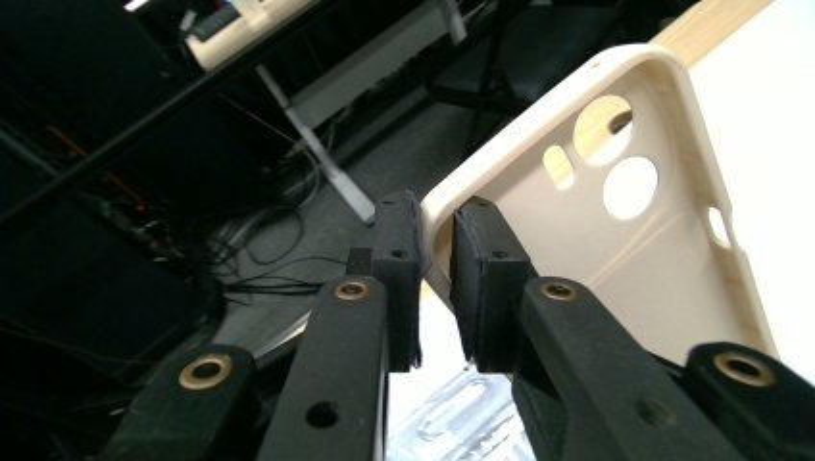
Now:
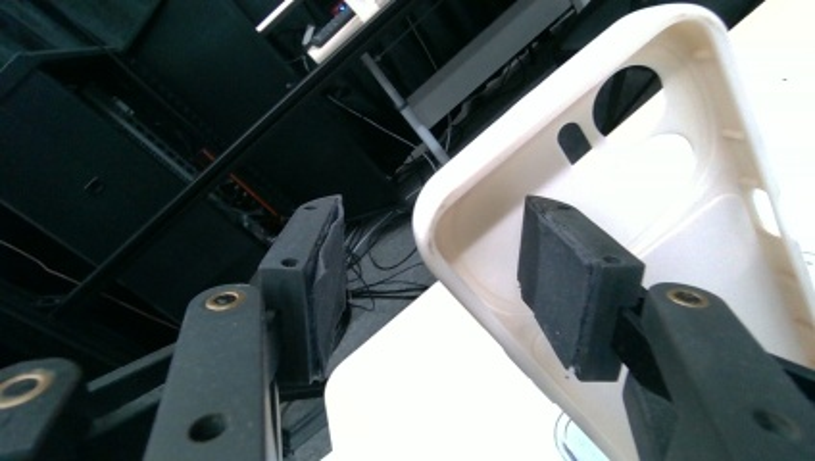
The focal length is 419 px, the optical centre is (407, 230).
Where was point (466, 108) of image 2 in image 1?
[349, 109]
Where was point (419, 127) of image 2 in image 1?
[302, 127]
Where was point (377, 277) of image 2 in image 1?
[255, 271]
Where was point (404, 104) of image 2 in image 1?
[289, 105]
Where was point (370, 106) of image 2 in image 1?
[252, 98]
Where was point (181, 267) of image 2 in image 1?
[27, 266]
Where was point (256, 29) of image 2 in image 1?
[126, 7]
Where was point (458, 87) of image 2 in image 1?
[343, 92]
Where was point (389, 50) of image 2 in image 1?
[278, 51]
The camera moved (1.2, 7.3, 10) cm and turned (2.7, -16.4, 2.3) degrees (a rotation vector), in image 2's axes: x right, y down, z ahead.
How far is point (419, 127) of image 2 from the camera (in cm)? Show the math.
Same point in image 1: (302, 127)
Lens distortion: small
With the camera's turn undone = (302, 127) rotated by (-2.7, 16.4, -2.3) degrees = (421, 152)
Parallax in y = 152 - 127 = 25 px
Pixels from centre = 152 - 230 = -78 px
Depth = (focal length * move down - pixels from centre * move ahead) / parallax = (419 * 7.3 - (-78) * 10) / 25 = (3058.7 - (-780)) / 25 = 3838.7 / 25 = 153.5 cm
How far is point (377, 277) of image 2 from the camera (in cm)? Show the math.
Same point in image 1: (255, 271)
Lens distortion: small
With the camera's turn undone = (255, 271) rotated by (-2.7, 16.4, -2.3) degrees = (383, 292)
Parallax in y = 292 - 277 = 15 px
Pixels from centre = 292 - 230 = 62 px
Depth = (focal length * move down - pixels from centre * move ahead) / parallax = (419 * 7.3 - 62 * 10) / 15 = (3058.7 - 620) / 15 = 2438.7 / 15 = 162.6 cm
